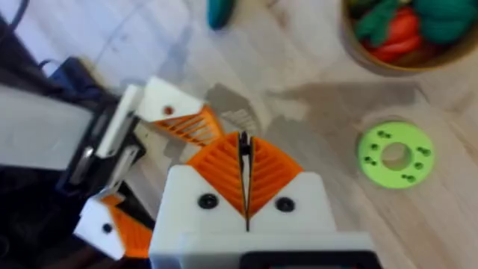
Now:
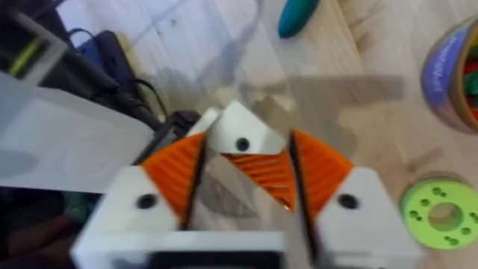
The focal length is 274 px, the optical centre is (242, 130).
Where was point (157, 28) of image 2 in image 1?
[112, 45]
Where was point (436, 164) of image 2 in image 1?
[375, 110]
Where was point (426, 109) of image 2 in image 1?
[353, 63]
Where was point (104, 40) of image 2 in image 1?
[70, 66]
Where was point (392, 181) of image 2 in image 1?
[341, 135]
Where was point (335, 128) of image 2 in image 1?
[280, 98]
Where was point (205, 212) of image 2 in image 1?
hidden
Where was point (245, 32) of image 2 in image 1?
[184, 32]
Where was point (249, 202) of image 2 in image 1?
hidden
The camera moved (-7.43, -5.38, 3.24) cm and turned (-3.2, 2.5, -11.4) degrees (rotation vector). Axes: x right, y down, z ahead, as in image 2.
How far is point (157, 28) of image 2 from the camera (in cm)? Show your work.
In image 1: (112, 45)
Lens distortion: small
With the camera's turn undone = (112, 45) rotated by (3.2, -2.5, 11.4) degrees = (116, -1)
Parallax in x = 116 - 157 = -41 px
Pixels from centre = 116 - 242 = -126 px
Depth = (focal length × move right - pixels from centre × move ahead) / parallax = (274 × (-7.43) - (-126) × 3.24) / (-41) = (-2035.82 - (-408.24)) / (-41) = -1627.58 / (-41) = 39.7 cm
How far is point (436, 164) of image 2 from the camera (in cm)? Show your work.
In image 1: (375, 110)
Lens distortion: small
With the camera's turn undone = (375, 110) rotated by (3.2, -2.5, 11.4) degrees = (364, 120)
Parallax in x = 364 - 436 = -72 px
Pixels from centre = 364 - 242 = 122 px
Depth = (focal length × move right - pixels from centre × move ahead) / parallax = (274 × (-7.43) - 122 × 3.24) / (-72) = (-2035.82 - 395.28) / (-72) = -2431.1 / (-72) = 33.8 cm
